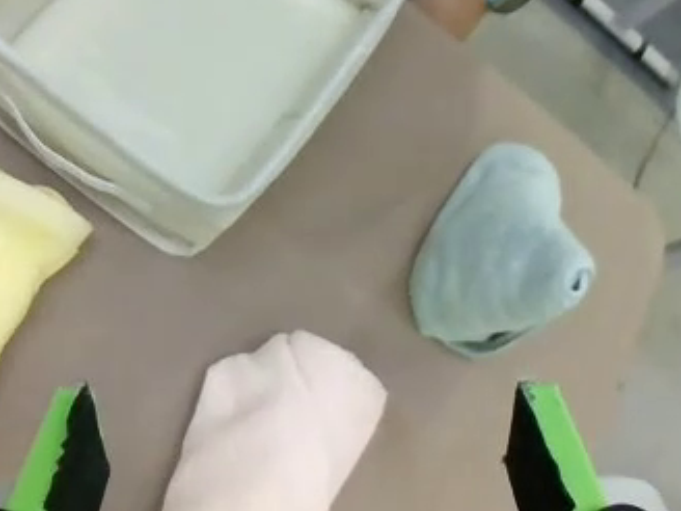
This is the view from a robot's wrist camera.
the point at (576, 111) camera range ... 192.6 centimetres
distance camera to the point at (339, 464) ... 46.3 centimetres
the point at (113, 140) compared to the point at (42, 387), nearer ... the point at (113, 140)
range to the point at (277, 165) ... 41.9 centimetres
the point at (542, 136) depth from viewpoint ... 67.3 centimetres
